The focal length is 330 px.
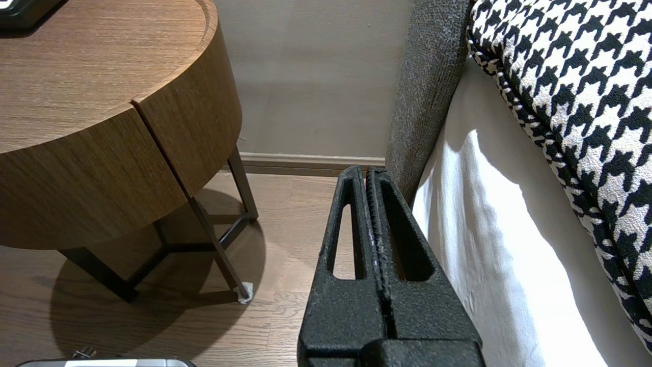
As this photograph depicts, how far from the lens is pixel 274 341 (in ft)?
2.454

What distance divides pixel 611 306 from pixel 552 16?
0.667ft

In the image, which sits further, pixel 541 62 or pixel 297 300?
pixel 297 300

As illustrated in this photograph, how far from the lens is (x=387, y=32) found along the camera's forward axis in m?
0.596

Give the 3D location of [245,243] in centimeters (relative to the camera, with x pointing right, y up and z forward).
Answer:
(-23.4, -17.1, 92.9)

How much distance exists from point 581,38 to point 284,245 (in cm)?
81.0

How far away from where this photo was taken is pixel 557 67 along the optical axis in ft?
0.739

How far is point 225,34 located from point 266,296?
603 millimetres

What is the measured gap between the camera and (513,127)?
1.016 feet

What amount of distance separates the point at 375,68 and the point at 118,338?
2.747 ft

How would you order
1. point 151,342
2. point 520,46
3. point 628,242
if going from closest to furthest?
point 628,242, point 520,46, point 151,342

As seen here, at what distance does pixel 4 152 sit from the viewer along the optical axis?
0.283 metres

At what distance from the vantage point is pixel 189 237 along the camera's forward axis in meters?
0.857

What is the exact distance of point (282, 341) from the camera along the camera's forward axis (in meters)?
0.748

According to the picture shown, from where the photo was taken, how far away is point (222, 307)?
0.801 meters

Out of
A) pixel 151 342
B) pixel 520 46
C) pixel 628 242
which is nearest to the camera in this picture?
pixel 628 242

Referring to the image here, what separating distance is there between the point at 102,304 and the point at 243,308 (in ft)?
1.170

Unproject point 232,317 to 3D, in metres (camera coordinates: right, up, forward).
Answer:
(-0.229, -0.323, 0.784)

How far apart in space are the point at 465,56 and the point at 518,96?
120 mm

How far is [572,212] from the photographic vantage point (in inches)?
9.47

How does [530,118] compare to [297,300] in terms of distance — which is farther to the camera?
[297,300]

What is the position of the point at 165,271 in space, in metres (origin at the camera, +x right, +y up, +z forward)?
(-0.432, -0.235, 0.867)

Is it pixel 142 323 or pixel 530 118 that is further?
pixel 142 323
